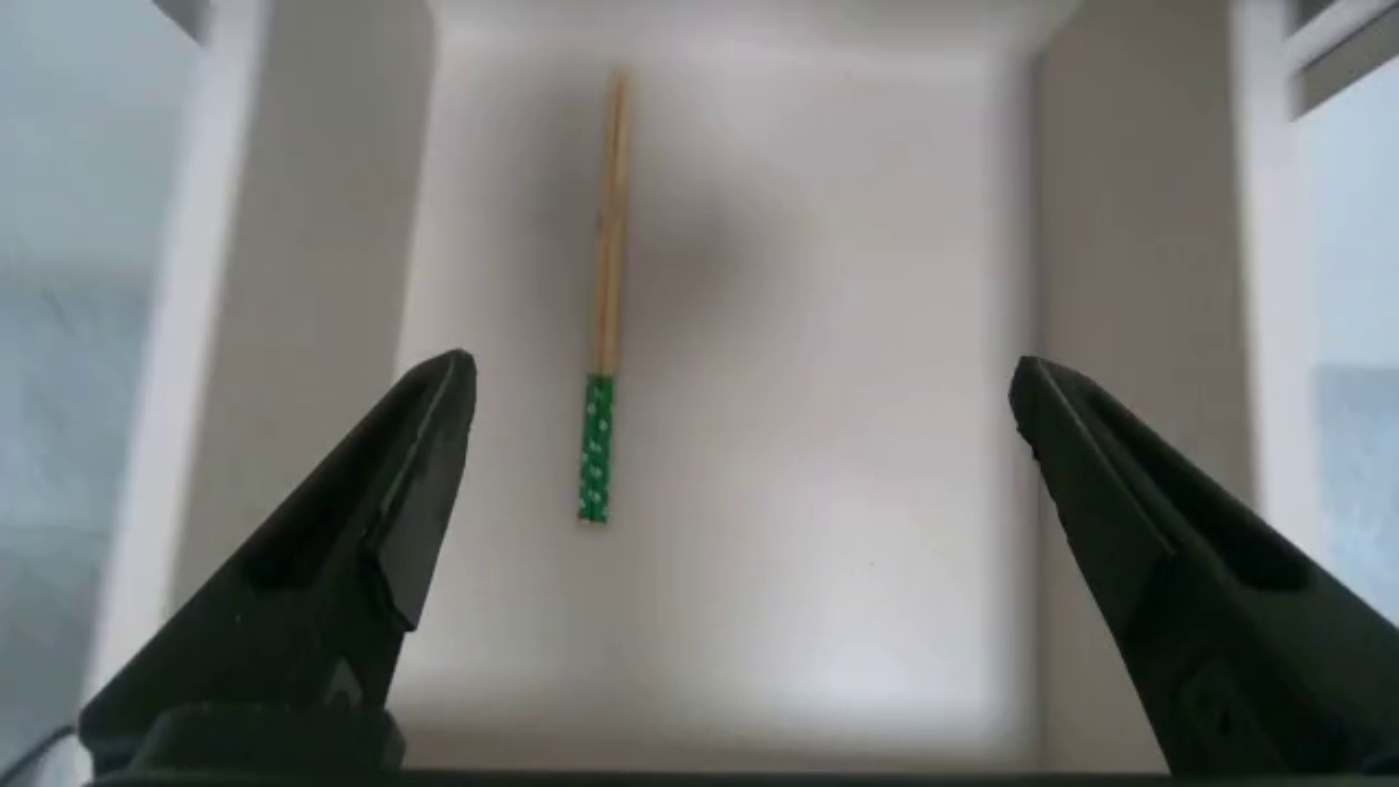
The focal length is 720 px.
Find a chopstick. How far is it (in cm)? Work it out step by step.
Pixel: (595, 468)
Opposite edges: (592, 525), (622, 72)
Apparent span = sqrt((622 - 592)^2 + (525 - 72)^2) = 454 px
Real span ≈ 23.4 cm
Distance = focal length * real span / apparent span = 720 * 23.4 / 454 = 37.1 cm
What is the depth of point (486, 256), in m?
0.369
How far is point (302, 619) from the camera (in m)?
0.078
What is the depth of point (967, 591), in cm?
35.6
